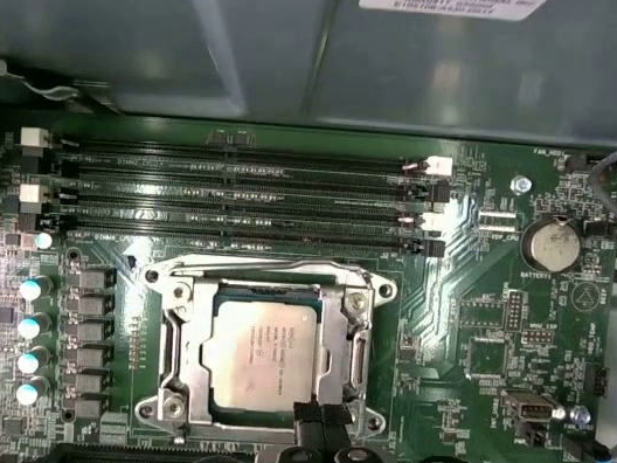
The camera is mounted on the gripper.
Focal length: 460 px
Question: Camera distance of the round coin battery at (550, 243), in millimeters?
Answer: 186 mm

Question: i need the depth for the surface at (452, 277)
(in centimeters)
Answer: 19.1 cm

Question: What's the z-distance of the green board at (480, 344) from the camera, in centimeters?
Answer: 19.3 cm

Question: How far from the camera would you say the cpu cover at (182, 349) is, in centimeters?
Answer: 17.9 cm

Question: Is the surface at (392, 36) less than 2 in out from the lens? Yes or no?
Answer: No

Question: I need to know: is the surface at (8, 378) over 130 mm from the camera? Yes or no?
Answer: Yes

